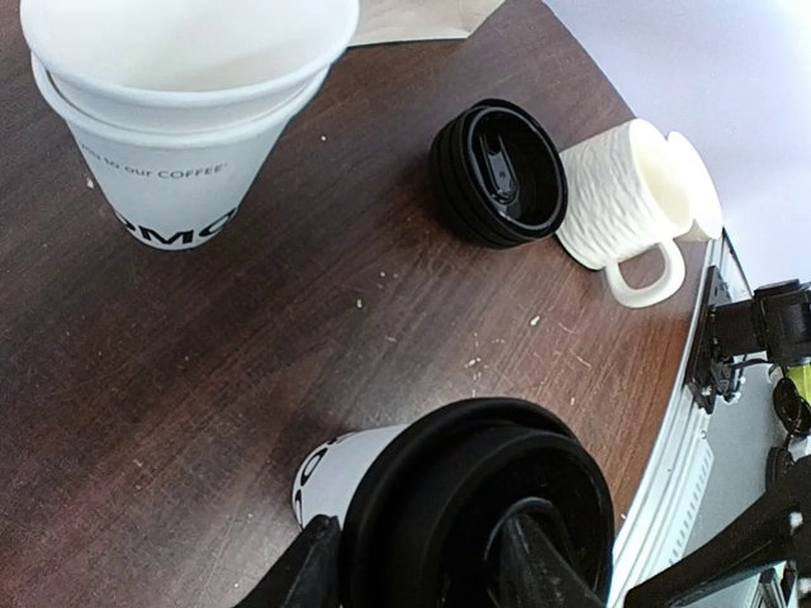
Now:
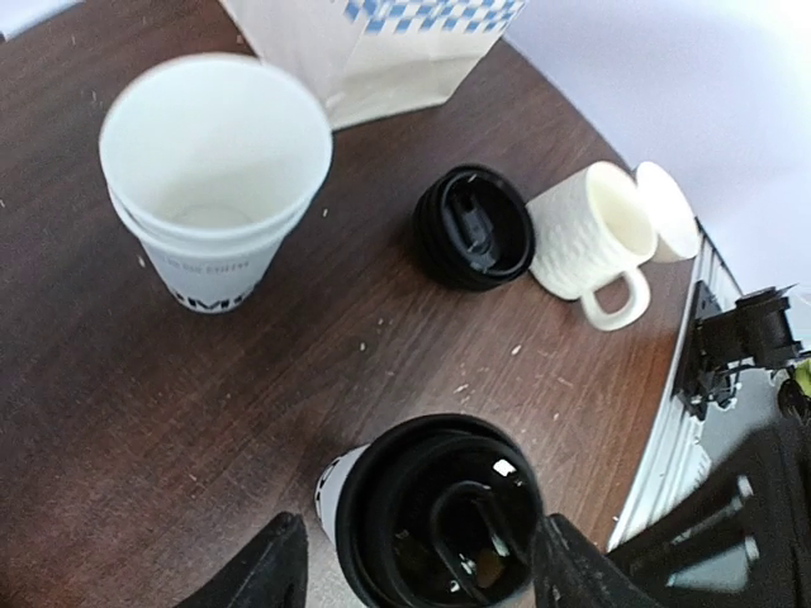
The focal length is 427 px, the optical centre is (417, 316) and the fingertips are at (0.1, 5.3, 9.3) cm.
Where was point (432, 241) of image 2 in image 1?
[454, 181]
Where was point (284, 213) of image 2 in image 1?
[290, 78]
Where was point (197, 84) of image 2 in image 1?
out of view
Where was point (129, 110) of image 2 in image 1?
out of view
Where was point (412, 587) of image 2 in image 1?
out of view
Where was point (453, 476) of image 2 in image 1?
[519, 491]
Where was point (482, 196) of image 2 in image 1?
[507, 140]
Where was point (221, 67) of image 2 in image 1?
out of view
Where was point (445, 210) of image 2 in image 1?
[471, 147]
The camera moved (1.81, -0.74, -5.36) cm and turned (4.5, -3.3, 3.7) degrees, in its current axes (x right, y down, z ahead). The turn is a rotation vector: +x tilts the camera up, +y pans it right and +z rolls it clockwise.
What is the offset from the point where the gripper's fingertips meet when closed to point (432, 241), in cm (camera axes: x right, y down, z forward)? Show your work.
Same point in image 1: (454, 181)
Lens distortion: small
Without the rotation = (454, 181) rotated by (-4.5, 3.3, -3.7) degrees = (470, 214)
Parallax in x = 470 - 432 = 38 px
Pixels from centre = 470 - 417 = 53 px
Depth = (focal length * move right - pixels from centre * move ahead) / parallax = (427 * 1.81 - 53 * (-5.36)) / 38 = (772.87 - (-284.08)) / 38 = 1056.95 / 38 = 27.8 cm
Right of the camera = (x - centre x) * depth / focal length = (432 - 417) * 27.8 / 427 = 1.0 cm
Down from the camera = (y - centre y) * depth / focal length = (241 - 316) * 27.8 / 427 = -4.9 cm
From the fingertips = (right, down, depth) - fingertips = (1.0, -4.9, 27.8) - (0.1, 5.3, 9.3) = (0.9, -10.2, 18.5) cm
Would the fingertips close on that exact spot? no
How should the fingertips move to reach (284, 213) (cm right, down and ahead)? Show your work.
Same point in image 1: (290, 78)
Lens distortion: too large to triangulate
Depth by eye: about 13.9 cm
Right of the camera: about -4.6 cm
Down from the camera: about -3.5 cm
From the fingertips = (right, down, depth) - fingertips = (-4.6, -3.5, 13.9) - (0.1, 5.3, 9.3) = (-4.7, -8.8, 4.6) cm
Would the fingertips close on that exact spot? no
